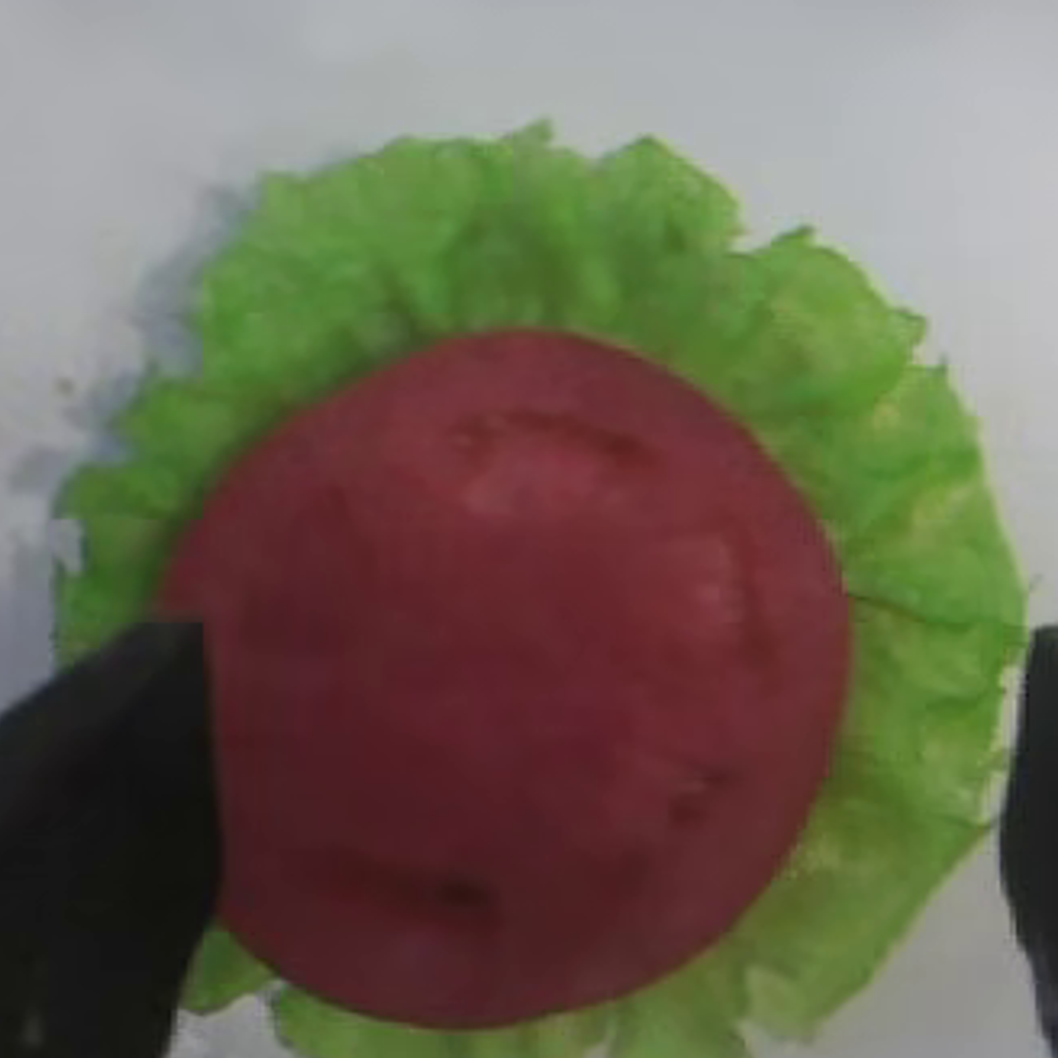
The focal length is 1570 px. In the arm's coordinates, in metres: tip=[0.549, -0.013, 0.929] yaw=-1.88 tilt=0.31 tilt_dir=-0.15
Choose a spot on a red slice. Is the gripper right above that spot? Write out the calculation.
Red slice: pixel (520, 598)
Going straight down, the gripper lands at: (640, 611)
Error right in the picture: about -0.013 m
Error up in the picture: about 0.001 m
Picture right, in the arm's axes = (cos(yaw), sin(yaw)) = (cos(-1.88), sin(-1.88)) = (-0.304, -0.953)
Picture up, in the arm's axes = (-sin(yaw), cos(yaw)) = (0.953, -0.304)
Move = error right * picture right + error up * picture up = -0.013 * (-0.304, -0.953) + 0.001 * (0.953, -0.304) = (0.005, 0.012) m
Goal = tip + move = (0.549, -0.013) + (0.005, 0.012) = (0.554, -0.001) m
Length of the move = sqrt(0.005^2 + 0.012^2) = 0.013 m
Lined up (within 0.02 m)? 0.013 < 0.02, so yes
